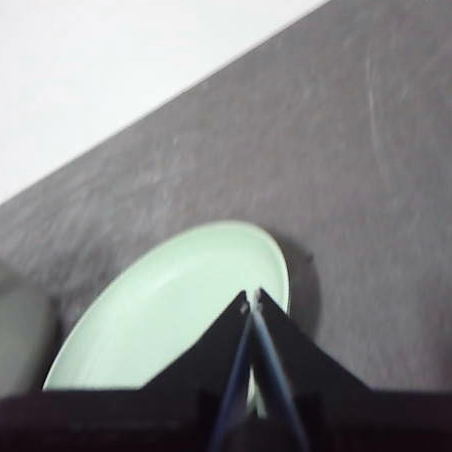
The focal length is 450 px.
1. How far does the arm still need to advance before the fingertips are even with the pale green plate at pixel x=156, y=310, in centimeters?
That'd be 18.9 centimeters.
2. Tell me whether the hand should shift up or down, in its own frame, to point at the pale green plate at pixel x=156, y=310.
Shift down.
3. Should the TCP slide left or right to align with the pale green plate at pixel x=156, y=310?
Pretty sure it's left.
